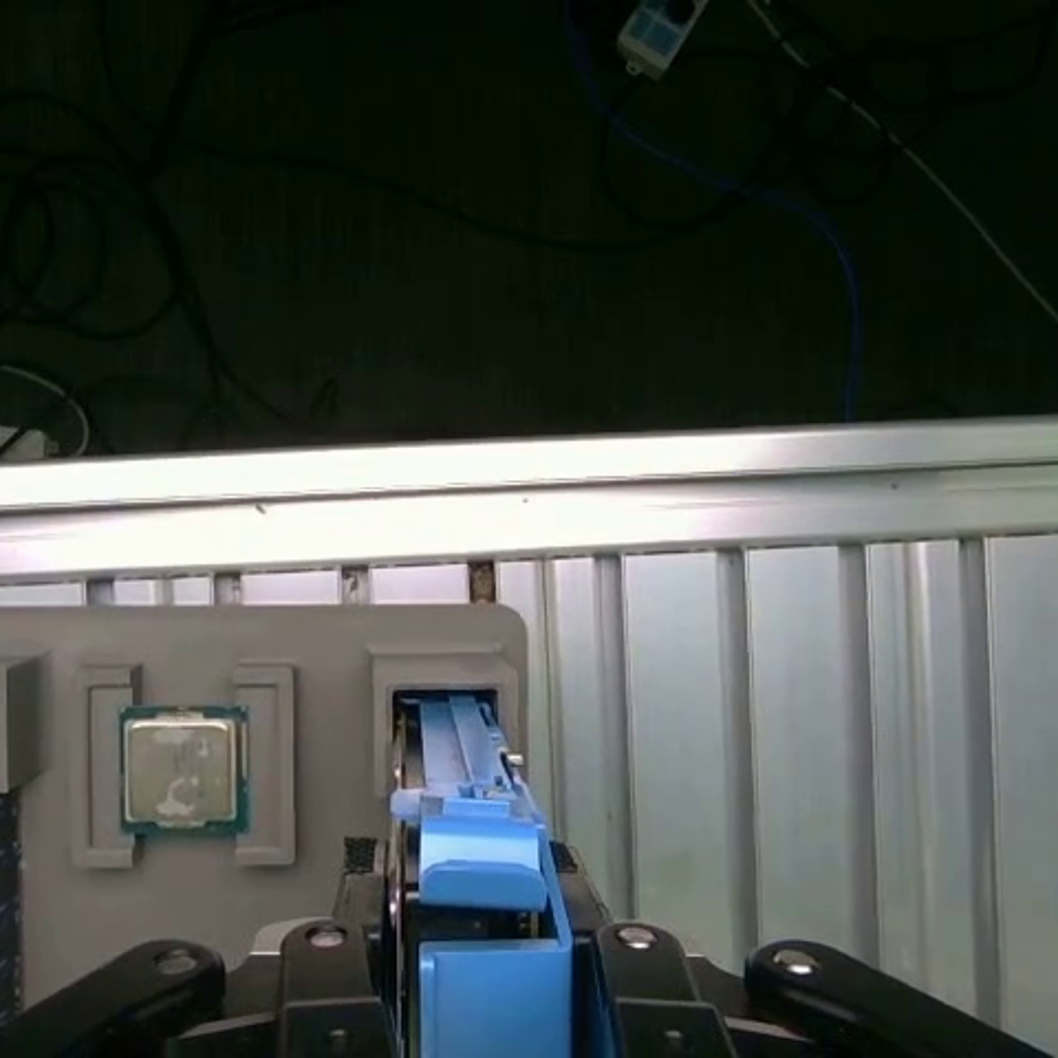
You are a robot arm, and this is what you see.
Which object has the greater depth, the grey holder tray or the disk?
Answer:
The grey holder tray
Looking at the picture, what's the actual width of the processor?
Answer:
About 1.4 inches
